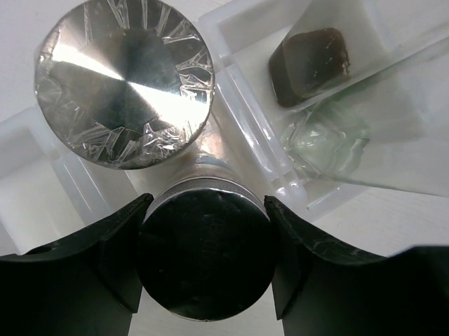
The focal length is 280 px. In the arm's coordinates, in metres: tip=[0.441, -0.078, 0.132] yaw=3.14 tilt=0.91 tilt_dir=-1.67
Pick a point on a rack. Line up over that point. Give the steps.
Rack: at (241, 132)
Going straight down, the gripper lands at: (209, 201)
Error right in the picture ≈ 0.025 m
Error up in the picture ≈ 0.043 m
Picture right, in the arm's axes = (cos(yaw), sin(yaw)) = (cos(3.14), sin(3.14)) = (-1.000, 0.002)
Picture up, in the arm's axes = (-sin(yaw), cos(yaw)) = (-0.002, -1.000)
Move = error right × picture right + error up × picture up = 0.025 × (-1.000, 0.002) + 0.043 × (-0.002, -1.000) = (-0.025, -0.043) m
New position = tip + move = (0.441, -0.078) + (-0.025, -0.043) = (0.416, -0.121) m
Length of the move = √((-0.025)² + (-0.043)²) = 0.050 m
Lined up before the move (within 0.02 m)? 0.050 ≥ 0.02, so no
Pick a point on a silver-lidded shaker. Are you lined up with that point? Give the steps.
Silver-lidded shaker: at (126, 84)
Going straight down, the gripper lands at: (209, 201)
Error right in the picture ≈ -0.034 m
Error up in the picture ≈ 0.048 m
Picture right, in the arm's axes = (cos(yaw), sin(yaw)) = (cos(3.14), sin(3.14)) = (-1.000, 0.002)
Picture up, in the arm's axes = (-sin(yaw), cos(yaw)) = (-0.002, -1.000)
Move = error right × picture right + error up × picture up = -0.034 × (-1.000, 0.002) + 0.048 × (-0.002, -1.000) = (0.034, -0.048) m
New position = tip + move = (0.441, -0.078) + (0.034, -0.048) = (0.475, -0.126) m
Length of the move = √(0.034² + (-0.048)²) = 0.059 m
Lined up (within 0.02 m)? 0.059 ≥ 0.02, so no
